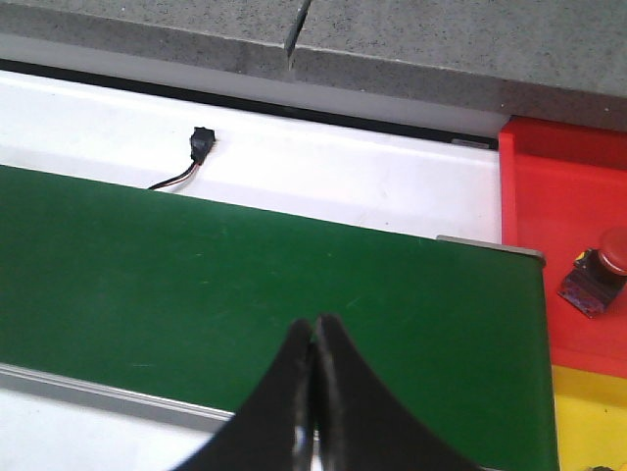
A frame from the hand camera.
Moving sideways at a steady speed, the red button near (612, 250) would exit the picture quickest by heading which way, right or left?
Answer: right
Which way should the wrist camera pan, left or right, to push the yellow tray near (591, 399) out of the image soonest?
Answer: left
